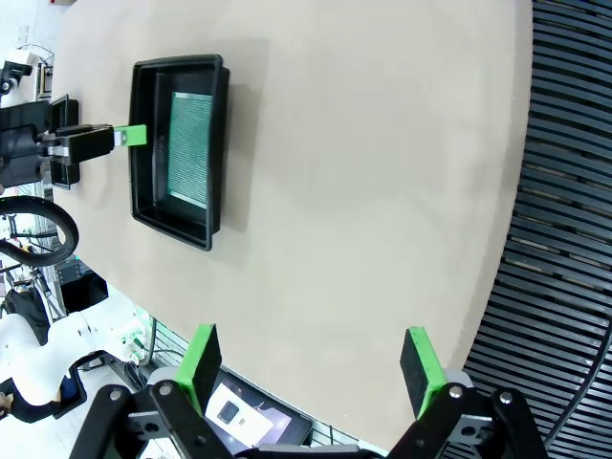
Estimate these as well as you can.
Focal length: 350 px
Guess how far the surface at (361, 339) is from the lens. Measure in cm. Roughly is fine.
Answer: Maybe 30 centimeters.
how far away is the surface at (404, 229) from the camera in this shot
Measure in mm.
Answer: Roughly 255 millimeters from the viewpoint.
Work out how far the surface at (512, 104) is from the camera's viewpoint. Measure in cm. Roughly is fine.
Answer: Looks like 19 centimeters.
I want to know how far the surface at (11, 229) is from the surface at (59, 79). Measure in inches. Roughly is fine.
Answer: ~49 inches
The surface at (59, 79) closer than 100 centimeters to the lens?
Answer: yep
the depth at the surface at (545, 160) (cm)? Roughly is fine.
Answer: That's 17 centimeters.
